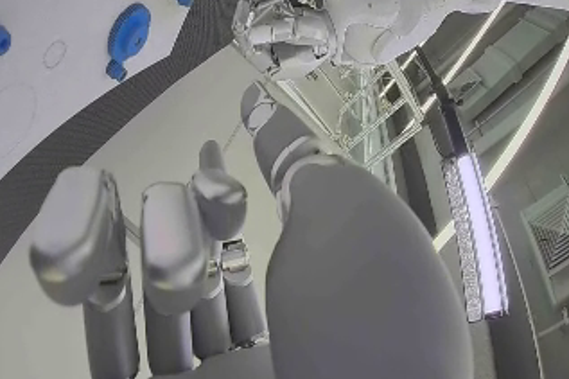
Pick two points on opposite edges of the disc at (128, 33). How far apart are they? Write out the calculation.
Physical span: about 5.7 cm
Edges: (120, 61), (138, 5)
Span in the image = sqrt((138 - 120)^2 + (61 - 5)^2) = 59 px
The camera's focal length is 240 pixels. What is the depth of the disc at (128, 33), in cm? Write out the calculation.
Depth = focal length * physical span / span in the image = 240 * 5.7 / 59 = 23.2 cm
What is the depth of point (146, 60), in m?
0.328
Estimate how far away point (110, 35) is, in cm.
20.7
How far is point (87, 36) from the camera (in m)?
0.175
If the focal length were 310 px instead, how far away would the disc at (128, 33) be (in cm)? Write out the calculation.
Depth = focal length * physical span / span in the image = 310 * 5.7 / 59 = 29.9 cm
